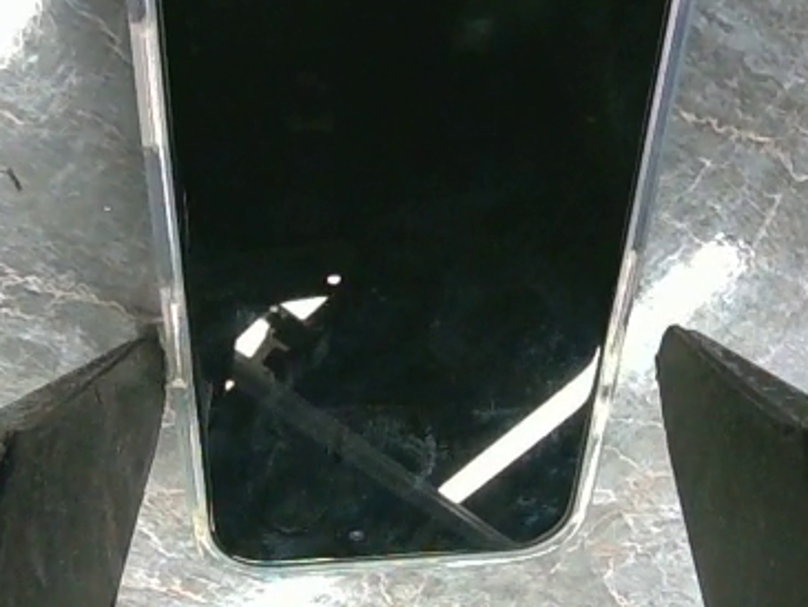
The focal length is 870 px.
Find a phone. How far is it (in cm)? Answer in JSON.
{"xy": [417, 109], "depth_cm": 12.4}
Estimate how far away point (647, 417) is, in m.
0.17
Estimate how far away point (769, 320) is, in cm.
16.4
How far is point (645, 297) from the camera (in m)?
0.16
